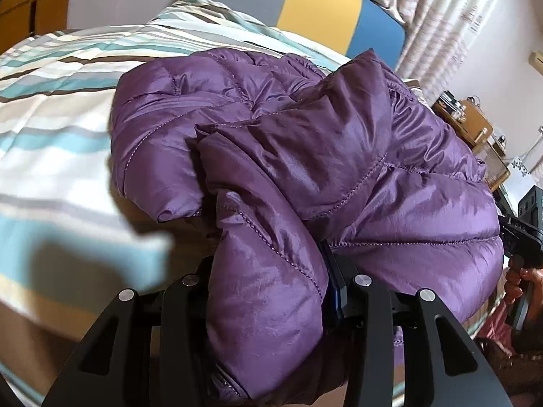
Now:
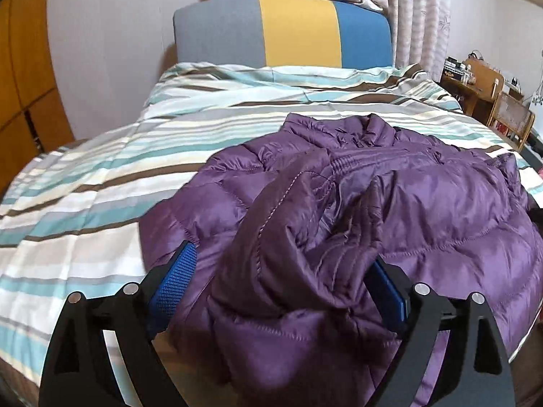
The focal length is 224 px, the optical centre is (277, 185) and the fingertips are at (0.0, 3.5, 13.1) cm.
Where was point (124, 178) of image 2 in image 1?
[116, 58]
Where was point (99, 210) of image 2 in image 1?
[80, 77]
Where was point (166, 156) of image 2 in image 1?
[164, 52]
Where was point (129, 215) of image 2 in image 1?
[109, 84]
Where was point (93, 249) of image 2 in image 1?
[59, 106]
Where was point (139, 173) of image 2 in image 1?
[133, 56]
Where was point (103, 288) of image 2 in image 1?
[55, 138]
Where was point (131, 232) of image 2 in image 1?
[105, 95]
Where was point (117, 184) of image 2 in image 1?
[107, 62]
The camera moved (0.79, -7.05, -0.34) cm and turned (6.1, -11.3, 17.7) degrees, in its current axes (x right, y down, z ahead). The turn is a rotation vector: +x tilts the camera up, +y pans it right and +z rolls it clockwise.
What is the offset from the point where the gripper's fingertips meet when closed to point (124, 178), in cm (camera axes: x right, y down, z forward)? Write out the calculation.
Same point in image 1: (116, 58)
Lens distortion: too large to triangulate
Estimated depth ~ 26.8 cm
Right of the camera ~ -22.2 cm
Down from the camera ~ -1.0 cm
Offset = (right, down, depth) - fingertips = (-22.2, -1.0, 26.8) - (0.0, 3.5, 13.1) = (-22.2, -4.5, 13.7) cm
Is that point where the fingertips would close? no
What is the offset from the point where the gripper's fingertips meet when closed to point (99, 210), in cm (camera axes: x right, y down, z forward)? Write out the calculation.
Same point in image 1: (80, 77)
Lens distortion: too large to triangulate
Estimated depth ~ 22.6 cm
Right of the camera ~ -23.6 cm
Down from the camera ~ 3.3 cm
Offset = (right, down, depth) - fingertips = (-23.6, 3.3, 22.6) - (0.0, 3.5, 13.1) = (-23.6, -0.2, 9.5) cm
Is that point where the fingertips would close? no
